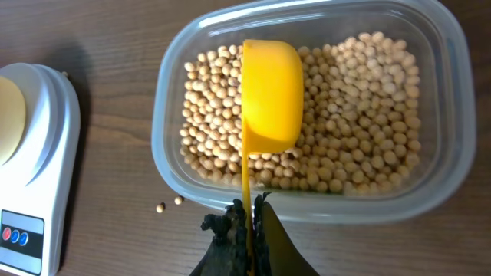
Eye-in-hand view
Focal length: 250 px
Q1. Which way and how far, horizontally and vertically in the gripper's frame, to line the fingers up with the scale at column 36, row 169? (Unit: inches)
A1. 8.0 in left and 2.3 in down

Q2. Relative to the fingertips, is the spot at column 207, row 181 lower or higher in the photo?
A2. higher

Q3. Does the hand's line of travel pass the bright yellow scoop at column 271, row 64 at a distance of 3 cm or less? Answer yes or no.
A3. no

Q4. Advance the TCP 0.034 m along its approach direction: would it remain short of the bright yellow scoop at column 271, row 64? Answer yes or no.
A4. yes

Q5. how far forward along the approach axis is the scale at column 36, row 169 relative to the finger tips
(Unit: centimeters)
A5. 13.1 cm

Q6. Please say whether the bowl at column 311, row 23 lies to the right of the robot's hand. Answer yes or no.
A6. yes

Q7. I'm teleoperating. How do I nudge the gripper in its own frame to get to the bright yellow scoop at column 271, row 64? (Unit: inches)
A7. 0.5 in right, 2.1 in up and 2.0 in forward

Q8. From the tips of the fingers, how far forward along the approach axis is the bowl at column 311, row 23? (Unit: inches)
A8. 3.4 in

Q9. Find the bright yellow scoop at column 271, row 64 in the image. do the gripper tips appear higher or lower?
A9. lower

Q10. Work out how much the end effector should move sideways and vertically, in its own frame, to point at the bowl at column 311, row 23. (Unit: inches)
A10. 1.5 in right and 2.8 in up

